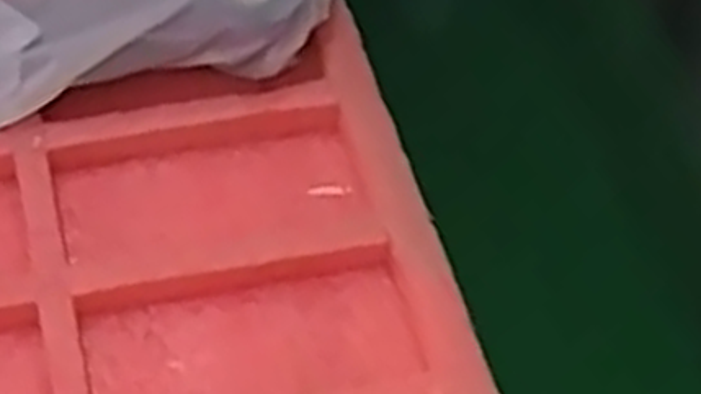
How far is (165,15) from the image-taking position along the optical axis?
21.96 inches

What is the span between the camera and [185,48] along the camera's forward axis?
0.576 meters

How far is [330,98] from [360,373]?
145 millimetres

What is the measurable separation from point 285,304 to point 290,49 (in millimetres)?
132

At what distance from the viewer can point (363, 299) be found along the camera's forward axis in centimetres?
53.9

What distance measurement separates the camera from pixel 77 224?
56.2 cm

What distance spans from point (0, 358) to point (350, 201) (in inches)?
6.87

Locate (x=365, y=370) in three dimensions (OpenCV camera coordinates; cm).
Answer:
(0.6, 7.3, 51.2)

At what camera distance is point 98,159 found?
56.7 cm

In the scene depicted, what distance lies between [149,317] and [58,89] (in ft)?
0.397

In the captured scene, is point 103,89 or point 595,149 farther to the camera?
point 595,149

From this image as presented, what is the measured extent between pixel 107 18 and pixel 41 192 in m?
0.087

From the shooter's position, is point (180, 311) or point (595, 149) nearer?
point (180, 311)

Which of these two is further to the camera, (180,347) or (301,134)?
(301,134)

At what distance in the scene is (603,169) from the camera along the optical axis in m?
0.810

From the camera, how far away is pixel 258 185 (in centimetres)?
57.1

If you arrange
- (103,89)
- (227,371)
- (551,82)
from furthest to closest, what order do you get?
1. (551,82)
2. (103,89)
3. (227,371)

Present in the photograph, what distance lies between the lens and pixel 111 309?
51.9 cm

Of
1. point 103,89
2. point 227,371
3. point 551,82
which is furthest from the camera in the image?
point 551,82

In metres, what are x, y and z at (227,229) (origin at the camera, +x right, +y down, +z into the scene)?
(-0.056, 0.015, 0.551)

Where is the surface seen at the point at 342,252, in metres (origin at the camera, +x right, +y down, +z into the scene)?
(-0.004, 0.025, 0.541)

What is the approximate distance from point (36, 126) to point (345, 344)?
17.6cm

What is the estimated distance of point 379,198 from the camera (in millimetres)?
547
